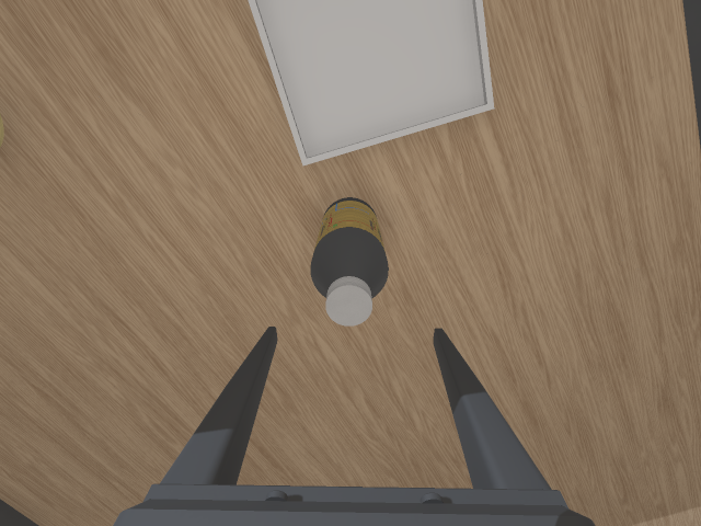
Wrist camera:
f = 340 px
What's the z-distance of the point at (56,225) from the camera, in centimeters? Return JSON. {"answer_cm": 38.0}
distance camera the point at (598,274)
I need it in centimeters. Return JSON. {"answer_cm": 40.3}
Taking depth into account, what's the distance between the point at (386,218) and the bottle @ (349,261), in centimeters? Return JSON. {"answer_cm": 15.1}
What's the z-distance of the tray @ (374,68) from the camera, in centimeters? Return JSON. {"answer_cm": 31.6}
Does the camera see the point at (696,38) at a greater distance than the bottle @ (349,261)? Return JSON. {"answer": true}
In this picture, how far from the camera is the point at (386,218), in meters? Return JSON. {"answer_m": 0.376}
